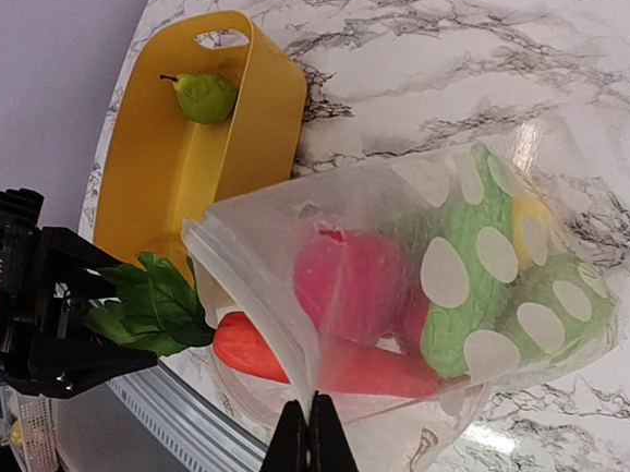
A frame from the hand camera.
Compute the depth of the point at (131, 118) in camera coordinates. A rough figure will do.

41 cm

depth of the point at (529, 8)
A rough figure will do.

28 cm

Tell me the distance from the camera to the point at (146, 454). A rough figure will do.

52 cm

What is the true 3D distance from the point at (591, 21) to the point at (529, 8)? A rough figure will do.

6 cm

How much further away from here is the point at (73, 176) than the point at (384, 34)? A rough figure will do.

33 cm

